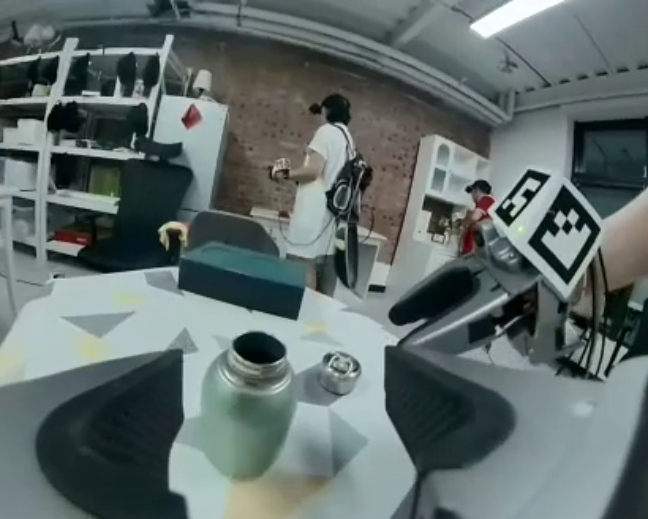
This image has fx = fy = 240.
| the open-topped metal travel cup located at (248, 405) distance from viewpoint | 13 cm |
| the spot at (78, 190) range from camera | 155 cm |
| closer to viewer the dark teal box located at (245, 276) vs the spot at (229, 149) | the dark teal box located at (245, 276) |
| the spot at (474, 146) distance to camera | 290 cm |
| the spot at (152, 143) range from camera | 128 cm |
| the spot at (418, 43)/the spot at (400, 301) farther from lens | the spot at (418, 43) |
